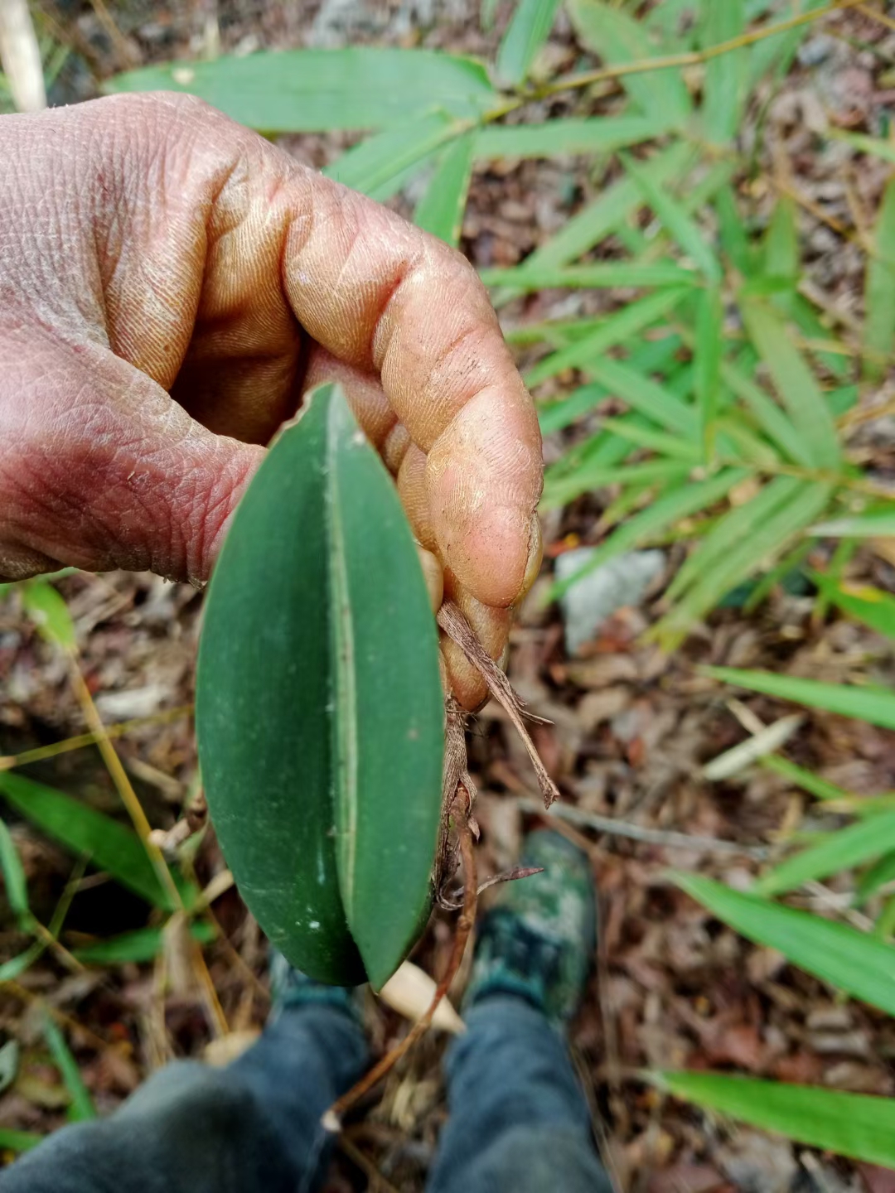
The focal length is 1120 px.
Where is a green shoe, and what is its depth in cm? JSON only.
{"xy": [539, 932], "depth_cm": 110.0}
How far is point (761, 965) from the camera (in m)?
0.98
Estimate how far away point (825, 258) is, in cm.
117.1
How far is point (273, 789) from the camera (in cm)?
42.9
